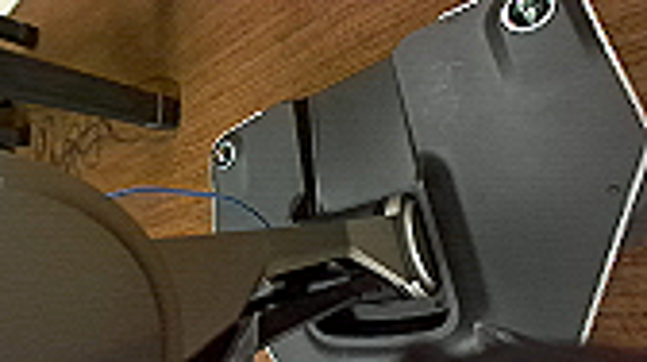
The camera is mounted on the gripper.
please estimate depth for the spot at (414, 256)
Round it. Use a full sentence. Along the camera's viewing axis, the spot at (414, 256) is 38 cm out.
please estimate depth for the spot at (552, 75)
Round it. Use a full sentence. Along the camera's viewing axis, the spot at (552, 75) is 41 cm out.
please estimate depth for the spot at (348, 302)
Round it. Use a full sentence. Along the camera's viewing axis, the spot at (348, 302) is 32 cm out.
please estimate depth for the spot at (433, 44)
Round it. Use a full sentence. Along the camera's viewing axis, the spot at (433, 44) is 49 cm out.
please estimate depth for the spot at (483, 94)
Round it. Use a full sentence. Along the camera's viewing axis, the spot at (483, 94) is 45 cm out.
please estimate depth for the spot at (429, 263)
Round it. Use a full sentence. Along the camera's viewing axis, the spot at (429, 263) is 40 cm out.
